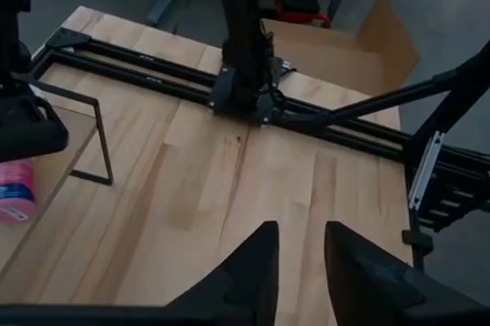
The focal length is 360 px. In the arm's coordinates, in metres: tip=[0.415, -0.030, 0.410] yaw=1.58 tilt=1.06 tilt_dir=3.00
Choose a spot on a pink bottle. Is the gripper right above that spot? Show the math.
Pink bottle: at (11, 175)
Going straight down, the gripper lands: below the picture
Error right in the picture: about -0.210 m
Error up in the picture: about 0.161 m
Picture right, in the arm's axes = (cos(yaw), sin(yaw)) = (cos(1.58), sin(1.58)) = (-0.009, 1.000)
Picture up, in the arm's axes = (-sin(yaw), cos(yaw)) = (-1.000, -0.009)
Move = error right * picture right + error up * picture up = -0.210 * (-0.009, 1.000) + 0.161 * (-1.000, -0.009) = (-0.159, -0.211) m
Goal = tip + move = (0.415, -0.030) + (-0.159, -0.211) = (0.256, -0.241) m
Distance to move = sqrt((-0.159)^2 + (-0.211)^2) = 0.264 m
Lined up (within 0.02 m)? 0.264 >= 0.02, so no
